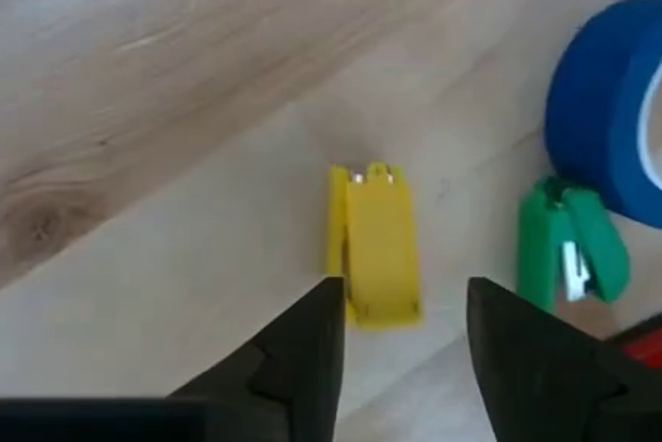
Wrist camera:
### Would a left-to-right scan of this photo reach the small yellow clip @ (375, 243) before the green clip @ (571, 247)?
yes

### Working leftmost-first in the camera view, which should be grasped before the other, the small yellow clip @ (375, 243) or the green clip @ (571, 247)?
the small yellow clip

